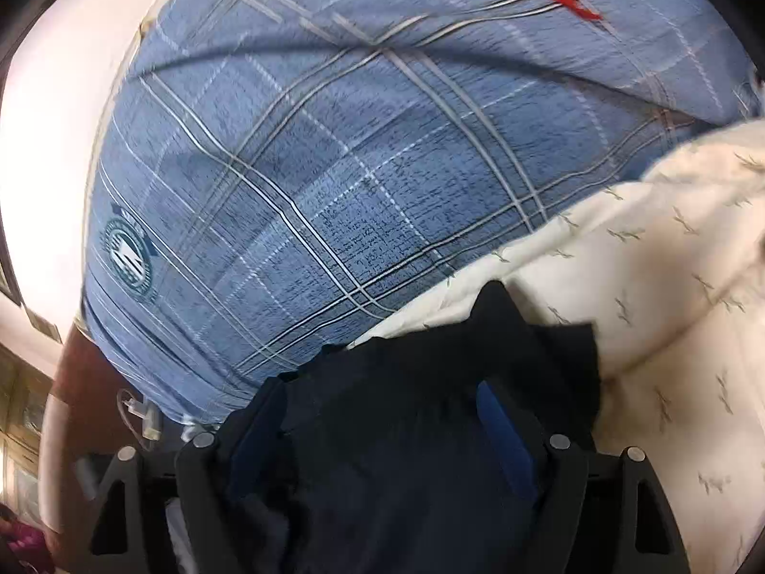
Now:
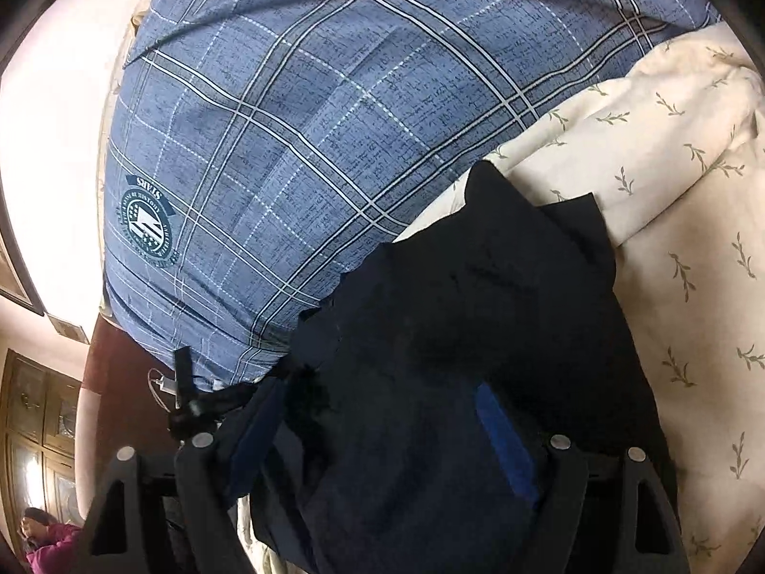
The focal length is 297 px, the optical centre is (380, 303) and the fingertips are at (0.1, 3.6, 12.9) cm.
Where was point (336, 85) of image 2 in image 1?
[338, 158]
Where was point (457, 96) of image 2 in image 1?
[468, 192]
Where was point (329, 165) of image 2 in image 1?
[320, 242]
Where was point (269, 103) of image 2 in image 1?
[263, 163]
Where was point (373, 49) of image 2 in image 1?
[384, 124]
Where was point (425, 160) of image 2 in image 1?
[422, 254]
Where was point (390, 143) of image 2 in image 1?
[388, 231]
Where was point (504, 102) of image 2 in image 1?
[515, 201]
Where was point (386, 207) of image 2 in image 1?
[375, 294]
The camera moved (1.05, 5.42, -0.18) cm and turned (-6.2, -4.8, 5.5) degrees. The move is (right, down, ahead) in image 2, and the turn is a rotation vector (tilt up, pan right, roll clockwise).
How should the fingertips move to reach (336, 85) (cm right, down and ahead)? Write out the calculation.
In image 1: (338, 158)
Lens distortion: too large to triangulate
Estimated depth ≈ 20.3 cm
Right of the camera ≈ -3.8 cm
Down from the camera ≈ -18.8 cm
Offset = (right, down, depth) - fingertips = (-3.8, -18.8, 20.3) - (0.1, 3.6, 12.9) = (-3.9, -22.4, 7.4) cm
Between the fingers? no
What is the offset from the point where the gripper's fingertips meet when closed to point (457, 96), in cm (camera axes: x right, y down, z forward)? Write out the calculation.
In image 1: (468, 192)
Lens distortion: too large to triangulate
Estimated depth ≈ 19.2 cm
Right of the camera ≈ 6.3 cm
Down from the camera ≈ -16.7 cm
Offset = (right, down, depth) - fingertips = (6.3, -16.7, 19.2) - (0.1, 3.6, 12.9) = (6.2, -20.3, 6.3) cm
Between the fingers? no
